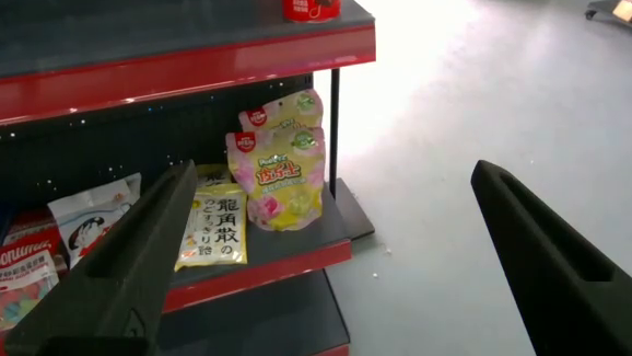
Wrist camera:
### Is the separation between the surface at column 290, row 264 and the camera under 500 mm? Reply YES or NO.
NO

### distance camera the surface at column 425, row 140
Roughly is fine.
The z-distance from the camera to the surface at column 425, row 140 is 1720 mm.

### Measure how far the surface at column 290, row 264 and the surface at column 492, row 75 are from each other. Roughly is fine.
Taking depth into account, the surface at column 290, row 264 and the surface at column 492, row 75 are 1910 mm apart.

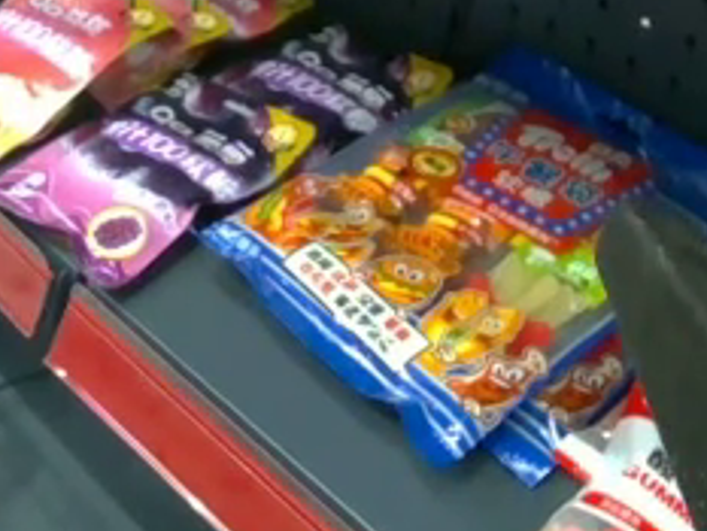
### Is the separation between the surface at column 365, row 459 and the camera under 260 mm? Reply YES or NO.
NO

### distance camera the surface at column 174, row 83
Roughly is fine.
The z-distance from the camera to the surface at column 174, row 83 is 600 mm.

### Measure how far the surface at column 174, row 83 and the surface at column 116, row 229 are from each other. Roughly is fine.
Taking depth into account, the surface at column 174, row 83 and the surface at column 116, row 229 are 143 mm apart.

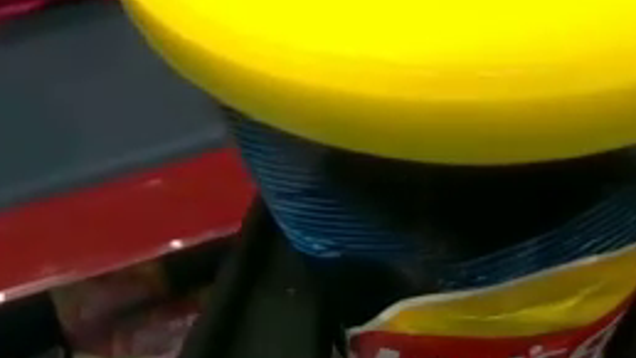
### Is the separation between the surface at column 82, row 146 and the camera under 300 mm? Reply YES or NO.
NO

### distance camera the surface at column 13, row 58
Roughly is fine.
The z-distance from the camera to the surface at column 13, row 58 is 460 mm.

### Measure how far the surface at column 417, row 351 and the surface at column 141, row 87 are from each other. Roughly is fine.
Taking depth into account, the surface at column 417, row 351 and the surface at column 141, row 87 are 347 mm apart.

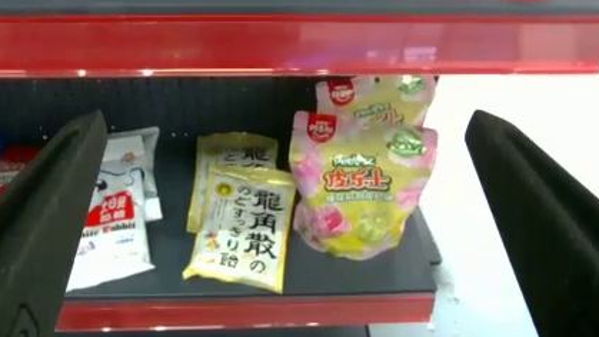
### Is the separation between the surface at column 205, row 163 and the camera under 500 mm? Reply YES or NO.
NO

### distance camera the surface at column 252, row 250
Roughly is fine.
The z-distance from the camera to the surface at column 252, row 250 is 646 mm.

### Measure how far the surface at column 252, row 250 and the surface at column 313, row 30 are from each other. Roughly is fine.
Taking depth into account, the surface at column 252, row 250 and the surface at column 313, row 30 are 403 mm apart.

